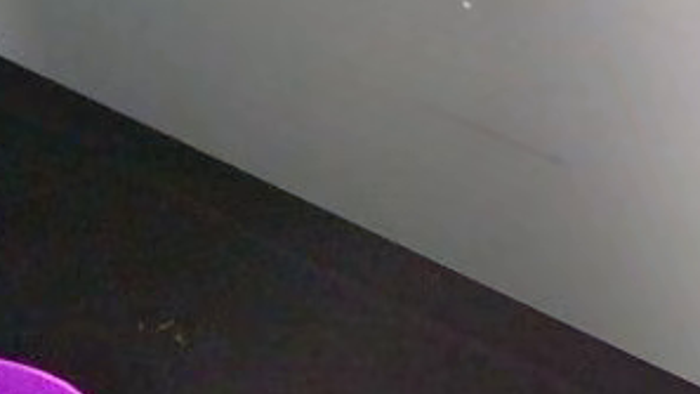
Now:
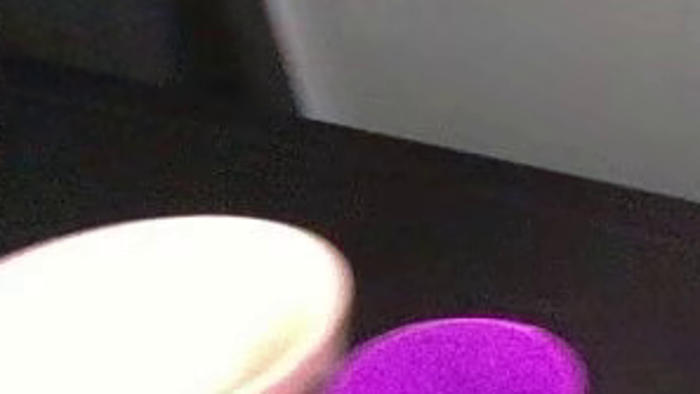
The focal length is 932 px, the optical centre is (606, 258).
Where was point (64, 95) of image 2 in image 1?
out of view
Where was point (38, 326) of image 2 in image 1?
out of view
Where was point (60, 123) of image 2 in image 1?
out of view
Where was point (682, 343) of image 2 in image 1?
out of view
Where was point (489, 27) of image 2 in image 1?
out of view
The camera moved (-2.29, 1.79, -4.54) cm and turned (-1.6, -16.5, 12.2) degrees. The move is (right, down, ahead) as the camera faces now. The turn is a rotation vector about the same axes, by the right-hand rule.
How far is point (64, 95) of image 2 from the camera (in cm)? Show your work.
In image 1: out of view, so can't triangulate
Depth by eye ≈ 67.8 cm
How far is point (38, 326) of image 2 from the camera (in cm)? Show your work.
In image 1: out of view, so can't triangulate
Depth by eye ≈ 31.0 cm
